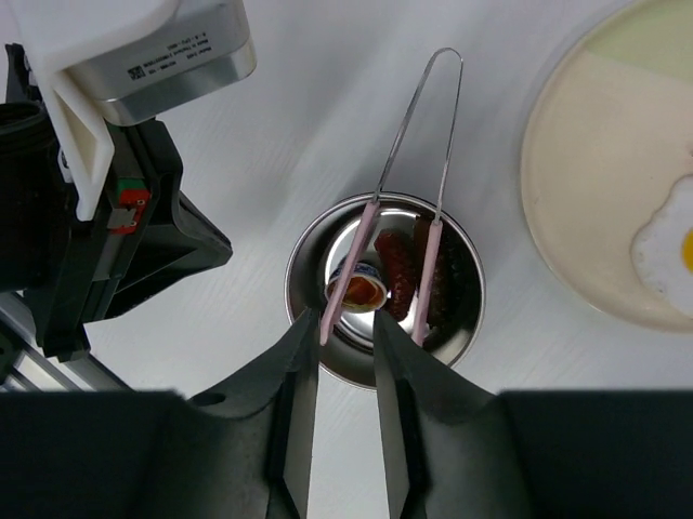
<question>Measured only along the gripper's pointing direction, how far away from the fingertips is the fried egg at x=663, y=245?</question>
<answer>approx. 9.3 cm</answer>
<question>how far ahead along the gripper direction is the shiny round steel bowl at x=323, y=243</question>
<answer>approx. 11.0 cm</answer>
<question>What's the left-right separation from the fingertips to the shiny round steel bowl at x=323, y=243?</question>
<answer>left: 1.6 cm</answer>
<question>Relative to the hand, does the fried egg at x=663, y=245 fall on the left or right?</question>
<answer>right</answer>
